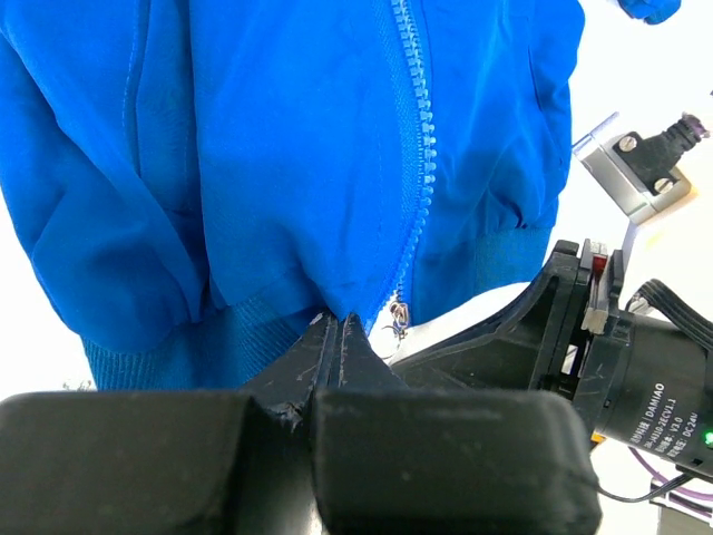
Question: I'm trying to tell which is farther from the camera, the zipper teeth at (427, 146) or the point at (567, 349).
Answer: the point at (567, 349)

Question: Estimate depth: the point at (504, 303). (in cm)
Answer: 33.6 centimetres

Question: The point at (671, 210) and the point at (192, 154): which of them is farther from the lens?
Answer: the point at (671, 210)

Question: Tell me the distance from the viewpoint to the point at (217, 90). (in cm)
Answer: 12.5 centimetres

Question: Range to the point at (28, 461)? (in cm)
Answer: 3.1 centimetres

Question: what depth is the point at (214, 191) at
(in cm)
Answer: 13.0 centimetres

